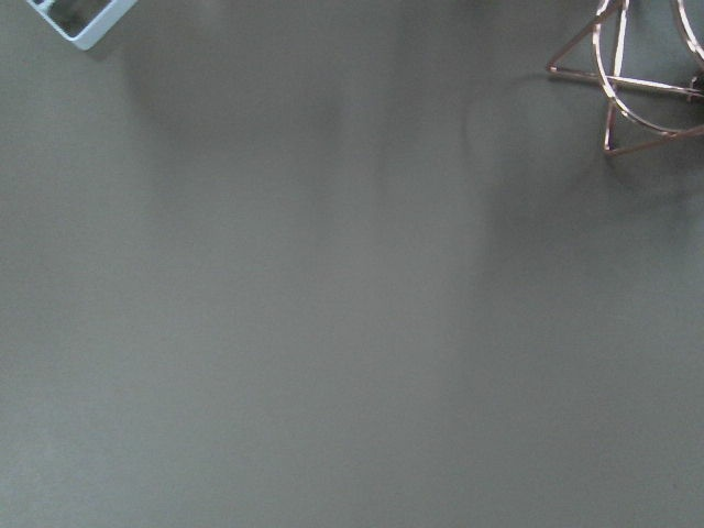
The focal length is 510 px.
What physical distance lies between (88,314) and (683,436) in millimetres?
345

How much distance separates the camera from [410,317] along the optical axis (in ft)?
0.944

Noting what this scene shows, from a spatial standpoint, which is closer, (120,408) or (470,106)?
(120,408)

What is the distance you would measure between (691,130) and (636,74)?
0.047m

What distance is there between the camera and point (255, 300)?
0.280 m

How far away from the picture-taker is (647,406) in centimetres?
29.9

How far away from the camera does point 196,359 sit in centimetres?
27.6

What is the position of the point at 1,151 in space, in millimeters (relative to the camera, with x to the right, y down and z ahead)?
(-186, -62, 270)

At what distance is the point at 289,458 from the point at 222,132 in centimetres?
18.2

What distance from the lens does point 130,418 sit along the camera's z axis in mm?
272

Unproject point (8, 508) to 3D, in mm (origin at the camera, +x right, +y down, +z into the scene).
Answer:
(-180, 126, 265)

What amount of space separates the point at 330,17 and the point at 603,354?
0.249 meters

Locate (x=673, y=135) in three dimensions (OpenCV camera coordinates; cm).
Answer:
(19.1, -7.8, 30.4)

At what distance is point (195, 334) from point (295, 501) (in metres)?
0.106

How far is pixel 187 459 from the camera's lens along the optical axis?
10.81 inches

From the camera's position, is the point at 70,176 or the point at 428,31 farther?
the point at 428,31

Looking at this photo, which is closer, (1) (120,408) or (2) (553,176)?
(1) (120,408)

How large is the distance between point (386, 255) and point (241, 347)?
9.4cm

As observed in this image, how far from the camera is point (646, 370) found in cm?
29.9

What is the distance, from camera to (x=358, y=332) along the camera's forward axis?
0.285 metres

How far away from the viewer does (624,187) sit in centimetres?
30.1
